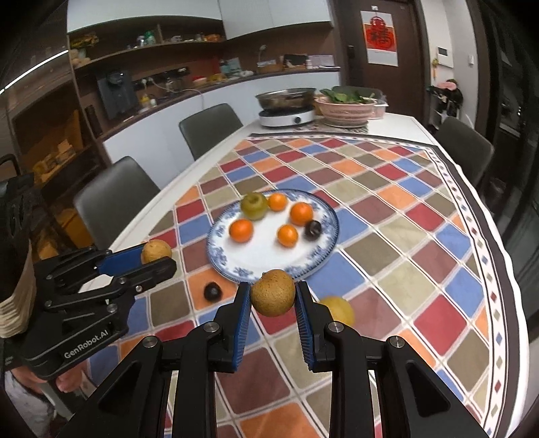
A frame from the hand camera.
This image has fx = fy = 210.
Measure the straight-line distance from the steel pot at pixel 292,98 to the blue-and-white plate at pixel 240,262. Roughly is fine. around 0.65m
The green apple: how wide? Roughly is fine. around 0.05m
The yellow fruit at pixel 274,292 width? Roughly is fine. around 0.03m
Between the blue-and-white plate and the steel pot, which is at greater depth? the steel pot
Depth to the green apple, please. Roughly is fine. around 0.34m
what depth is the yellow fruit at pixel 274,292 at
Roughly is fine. around 0.11m
